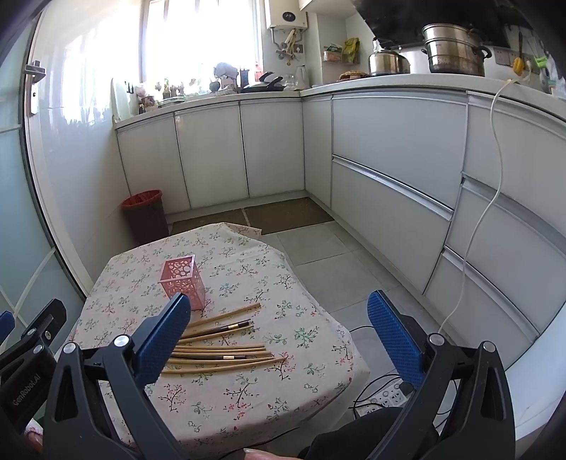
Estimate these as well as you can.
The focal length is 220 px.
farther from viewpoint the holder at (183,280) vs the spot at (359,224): the spot at (359,224)
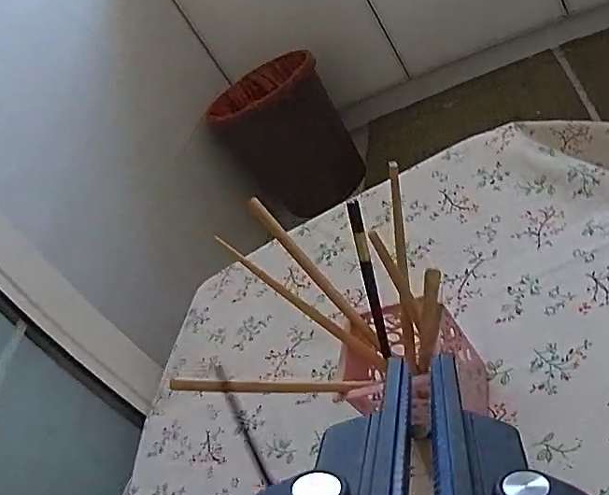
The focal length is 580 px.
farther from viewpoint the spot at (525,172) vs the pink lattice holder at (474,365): the spot at (525,172)
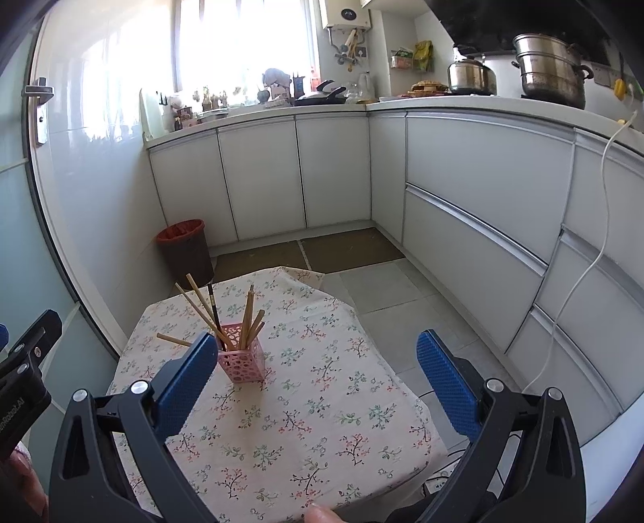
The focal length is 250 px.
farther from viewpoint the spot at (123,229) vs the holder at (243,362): the spot at (123,229)
